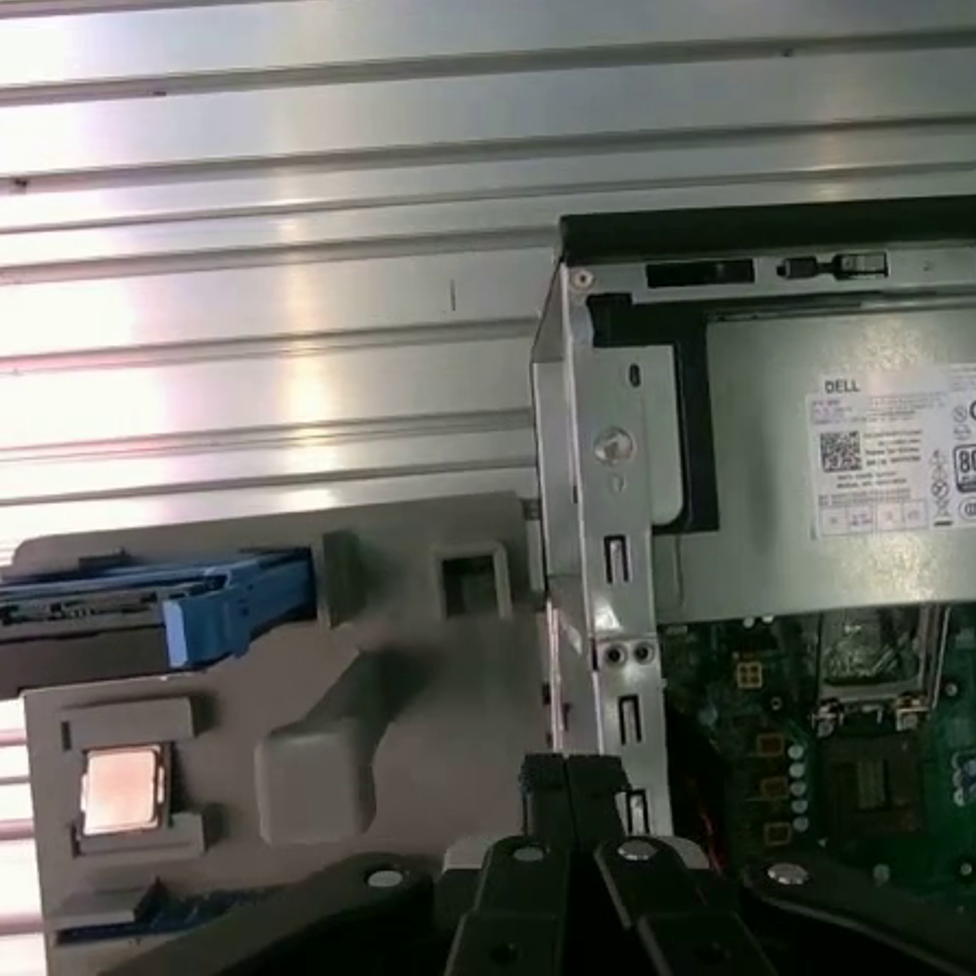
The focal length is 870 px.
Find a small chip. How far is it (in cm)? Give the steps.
Position in the image: (125, 791)
Endpoints: (124, 747), (124, 832)
Apparent size = 832 - 747 = 85 px
True size ≈ 3.3 cm
Depth = focal length · true size / apparent size = 870 · 3.3 / 85 = 33.8 cm
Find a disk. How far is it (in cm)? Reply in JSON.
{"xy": [82, 622], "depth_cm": 22.0}
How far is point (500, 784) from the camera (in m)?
0.367
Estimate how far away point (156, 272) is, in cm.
38.1
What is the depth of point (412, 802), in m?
0.365
